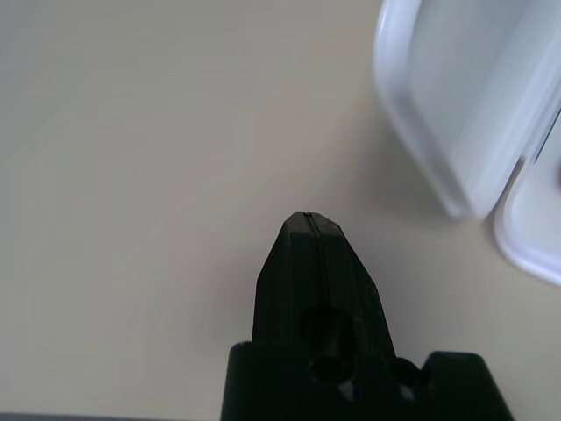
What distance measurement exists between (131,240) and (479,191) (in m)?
0.170

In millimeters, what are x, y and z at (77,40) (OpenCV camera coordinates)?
(-168, -142, 285)

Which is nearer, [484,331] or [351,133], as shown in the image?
[484,331]

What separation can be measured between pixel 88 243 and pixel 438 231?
189mm

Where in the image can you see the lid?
(465, 88)

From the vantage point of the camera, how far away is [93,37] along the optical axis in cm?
27.6

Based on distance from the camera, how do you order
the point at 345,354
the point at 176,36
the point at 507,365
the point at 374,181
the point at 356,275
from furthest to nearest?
1. the point at 176,36
2. the point at 374,181
3. the point at 507,365
4. the point at 356,275
5. the point at 345,354

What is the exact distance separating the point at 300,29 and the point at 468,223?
0.135m

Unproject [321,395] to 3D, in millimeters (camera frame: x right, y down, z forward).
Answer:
(6, 29, 54)

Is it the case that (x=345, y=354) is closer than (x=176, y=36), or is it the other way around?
(x=345, y=354)

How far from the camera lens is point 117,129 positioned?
226 millimetres

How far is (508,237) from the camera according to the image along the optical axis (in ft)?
0.394

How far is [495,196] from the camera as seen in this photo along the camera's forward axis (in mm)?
125

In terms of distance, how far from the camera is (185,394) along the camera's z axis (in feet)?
0.492

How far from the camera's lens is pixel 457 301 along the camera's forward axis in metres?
0.121

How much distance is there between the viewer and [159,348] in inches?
6.28

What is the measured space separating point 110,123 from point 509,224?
9.21 inches

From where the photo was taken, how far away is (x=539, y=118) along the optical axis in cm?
12.6
